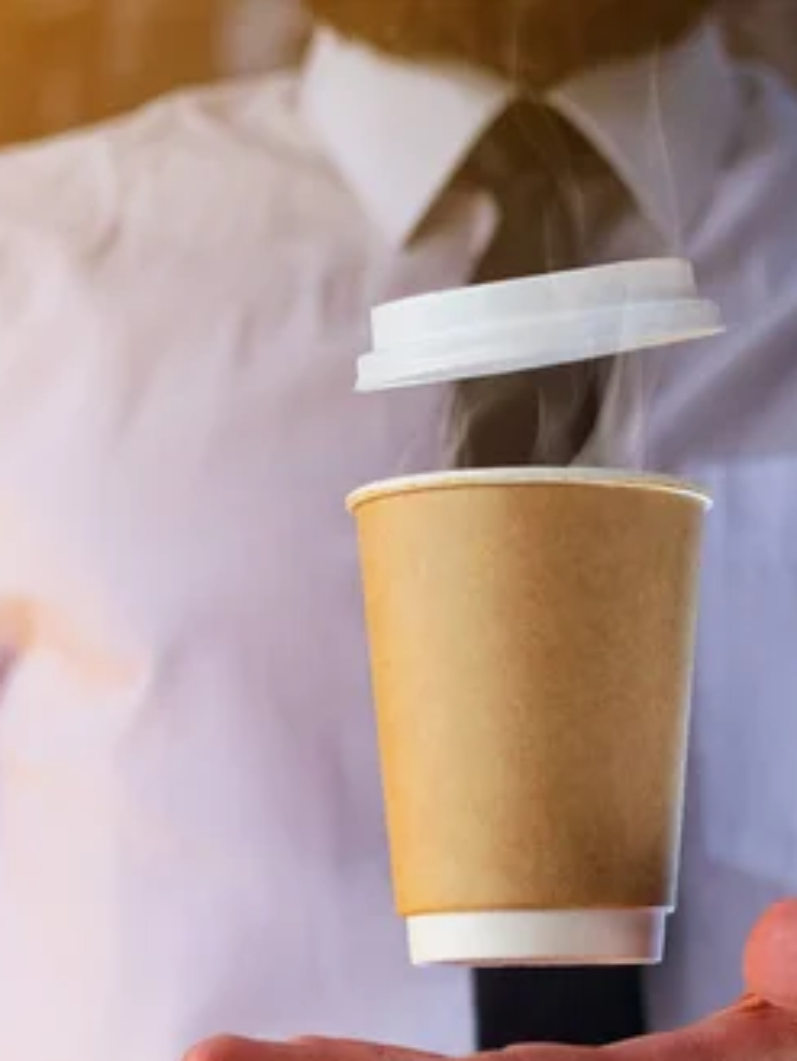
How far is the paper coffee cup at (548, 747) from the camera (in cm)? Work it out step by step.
Edge pixels: (532, 466), (532, 966)
Real size ≈ 13.0 cm
Size in the image = 966 - 466 = 500 px
Focal length ≈ 1960 px
Depth = focal length × real size / size in the image = 1960 × 13.0 / 500 = 51.0 cm
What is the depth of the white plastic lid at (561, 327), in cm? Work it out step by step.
Edge pixels: (355, 366), (717, 306)
Real size ≈ 9.6 cm
Size in the image = √((717 - 355)² + (366 - 306)²) = 367 px
Depth = focal length × real size / size in the image = 1960 × 9.6 / 367 = 51.3 cm
